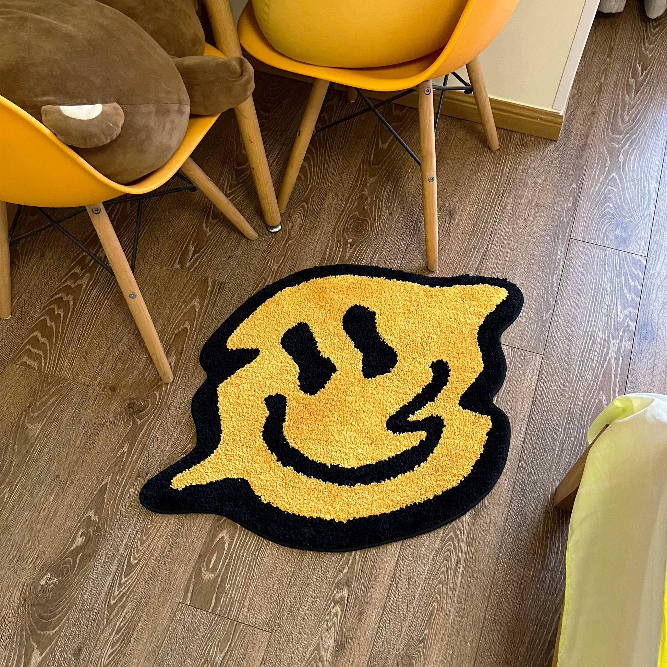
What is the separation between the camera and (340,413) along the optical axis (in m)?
1.42

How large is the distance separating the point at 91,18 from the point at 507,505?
44.6 inches

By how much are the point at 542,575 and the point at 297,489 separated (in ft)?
1.57

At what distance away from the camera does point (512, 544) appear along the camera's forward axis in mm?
1280

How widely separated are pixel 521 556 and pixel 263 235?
93 cm

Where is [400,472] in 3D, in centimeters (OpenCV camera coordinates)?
(13, 27, 135)

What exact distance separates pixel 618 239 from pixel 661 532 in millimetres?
1020

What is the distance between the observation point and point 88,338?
1537 millimetres

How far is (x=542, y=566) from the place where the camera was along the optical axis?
1.26 metres

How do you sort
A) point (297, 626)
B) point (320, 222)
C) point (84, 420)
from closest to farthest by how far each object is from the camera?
point (297, 626), point (84, 420), point (320, 222)

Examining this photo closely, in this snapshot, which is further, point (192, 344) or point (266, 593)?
point (192, 344)

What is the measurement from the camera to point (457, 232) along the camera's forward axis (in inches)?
66.4

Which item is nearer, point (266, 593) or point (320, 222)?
point (266, 593)

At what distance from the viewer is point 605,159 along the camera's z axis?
1.80 m

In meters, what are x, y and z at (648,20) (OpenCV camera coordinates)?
(0.97, -0.96, 2.11)

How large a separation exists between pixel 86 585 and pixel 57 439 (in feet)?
1.01

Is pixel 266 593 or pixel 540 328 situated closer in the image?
pixel 266 593

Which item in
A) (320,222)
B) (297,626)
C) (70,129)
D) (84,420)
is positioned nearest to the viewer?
(70,129)

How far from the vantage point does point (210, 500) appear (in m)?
1.32

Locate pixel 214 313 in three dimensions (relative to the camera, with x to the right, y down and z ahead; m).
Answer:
(-0.27, -0.05, 1.57)

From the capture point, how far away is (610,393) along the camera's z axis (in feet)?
4.77

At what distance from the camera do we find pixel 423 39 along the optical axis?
1.27 m

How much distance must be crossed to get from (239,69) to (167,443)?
743 mm
